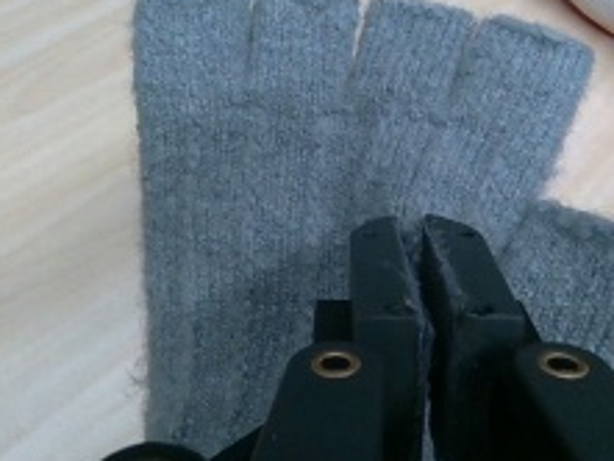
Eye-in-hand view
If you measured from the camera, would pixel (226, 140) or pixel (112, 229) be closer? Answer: pixel (226, 140)
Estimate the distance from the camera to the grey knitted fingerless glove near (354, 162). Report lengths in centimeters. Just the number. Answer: 13.6
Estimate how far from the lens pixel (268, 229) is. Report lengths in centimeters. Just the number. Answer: 13.4
